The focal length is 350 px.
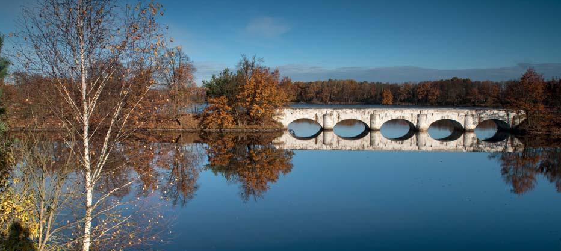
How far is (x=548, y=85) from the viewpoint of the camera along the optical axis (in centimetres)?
4360

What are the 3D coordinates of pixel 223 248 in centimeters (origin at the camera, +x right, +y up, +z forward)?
(-154, -328, 952)

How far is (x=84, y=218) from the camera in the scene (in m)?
6.31

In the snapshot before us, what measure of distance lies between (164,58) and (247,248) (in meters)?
5.34

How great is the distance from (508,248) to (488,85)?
264 feet

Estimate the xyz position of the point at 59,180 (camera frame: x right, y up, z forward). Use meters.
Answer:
(-3.50, -0.88, 5.65)

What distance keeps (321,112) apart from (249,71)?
30.5ft

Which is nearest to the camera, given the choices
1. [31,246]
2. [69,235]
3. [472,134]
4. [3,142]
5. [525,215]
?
[31,246]

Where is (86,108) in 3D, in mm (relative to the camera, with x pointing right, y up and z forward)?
(-3644, 318, 6714)

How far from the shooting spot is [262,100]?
34.3 meters

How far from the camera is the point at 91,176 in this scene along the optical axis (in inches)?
276

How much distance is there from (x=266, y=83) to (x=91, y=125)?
2548cm

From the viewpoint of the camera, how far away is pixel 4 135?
8.52 meters

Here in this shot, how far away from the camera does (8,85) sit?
20.3 m

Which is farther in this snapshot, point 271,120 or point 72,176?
point 271,120

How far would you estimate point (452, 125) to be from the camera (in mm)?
47012

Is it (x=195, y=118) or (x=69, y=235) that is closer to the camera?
(x=69, y=235)

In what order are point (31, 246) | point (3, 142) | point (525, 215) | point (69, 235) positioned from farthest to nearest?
point (525, 215)
point (69, 235)
point (3, 142)
point (31, 246)

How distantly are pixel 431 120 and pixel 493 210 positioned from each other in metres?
25.2

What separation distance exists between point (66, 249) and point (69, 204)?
180 cm

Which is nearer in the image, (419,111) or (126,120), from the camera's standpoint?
(126,120)

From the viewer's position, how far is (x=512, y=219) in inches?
475

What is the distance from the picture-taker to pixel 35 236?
616 centimetres
